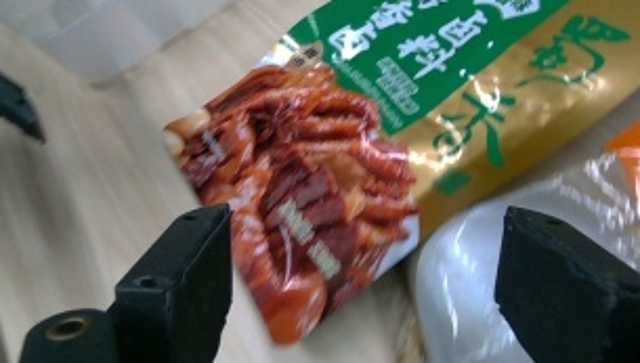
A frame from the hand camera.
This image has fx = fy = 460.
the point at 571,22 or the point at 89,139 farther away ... the point at 89,139
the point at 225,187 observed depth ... 23.9 cm
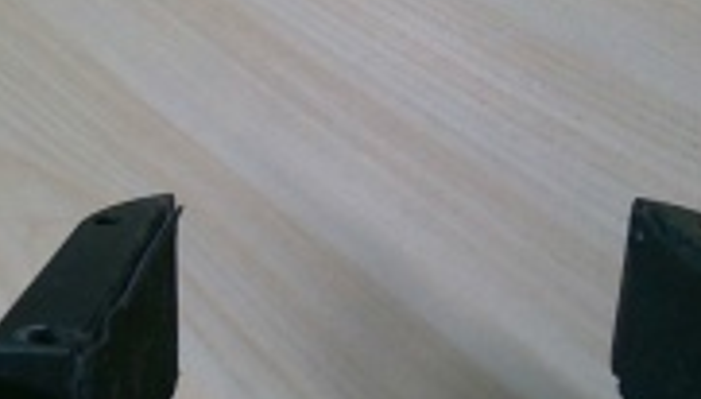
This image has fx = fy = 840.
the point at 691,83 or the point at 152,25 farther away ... the point at 152,25
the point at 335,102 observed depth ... 16.9 cm
